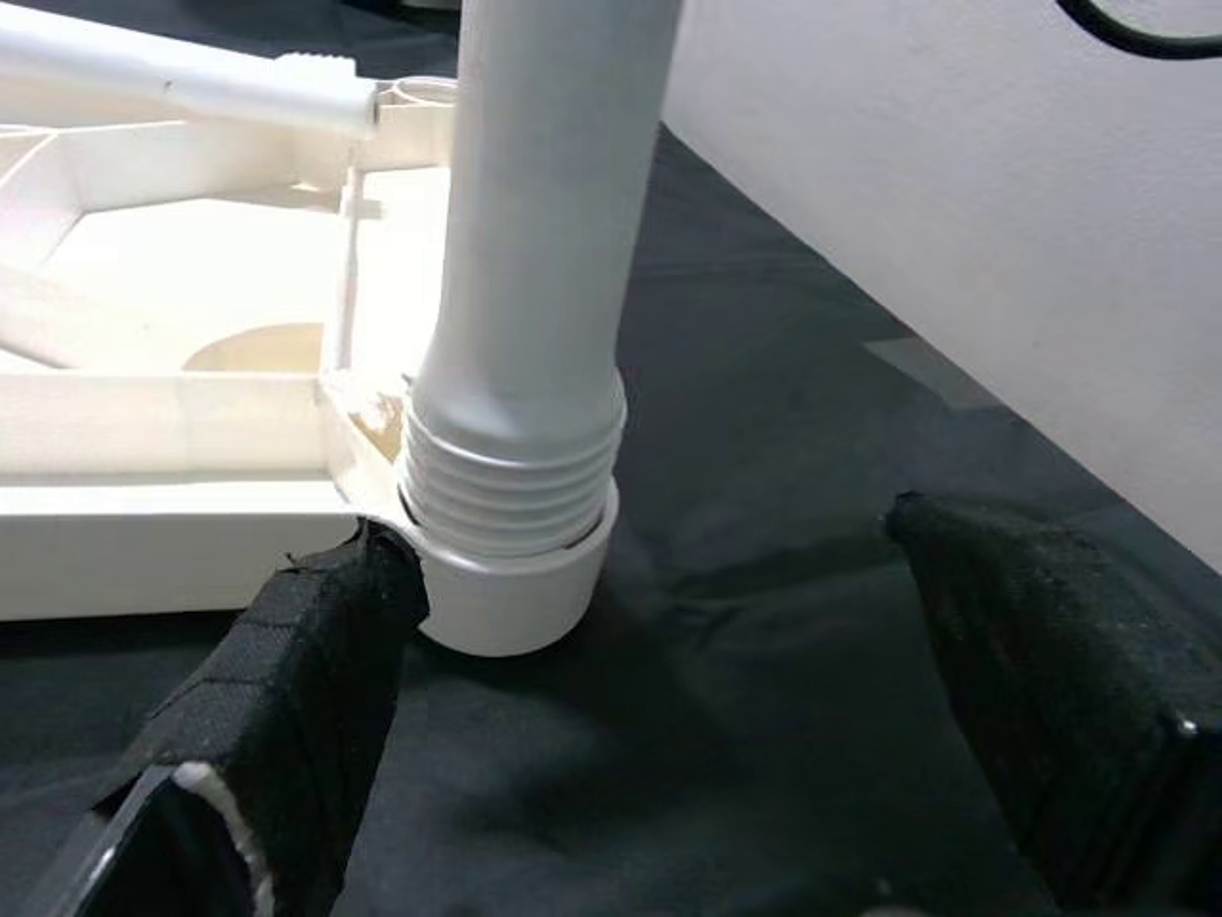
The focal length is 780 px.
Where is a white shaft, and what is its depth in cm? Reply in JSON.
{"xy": [252, 94], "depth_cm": 29.6}
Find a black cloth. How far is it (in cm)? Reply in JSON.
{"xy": [736, 744], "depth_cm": 17.3}
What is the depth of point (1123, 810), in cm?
6.3
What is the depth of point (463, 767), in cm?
15.6
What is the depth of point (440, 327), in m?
0.138
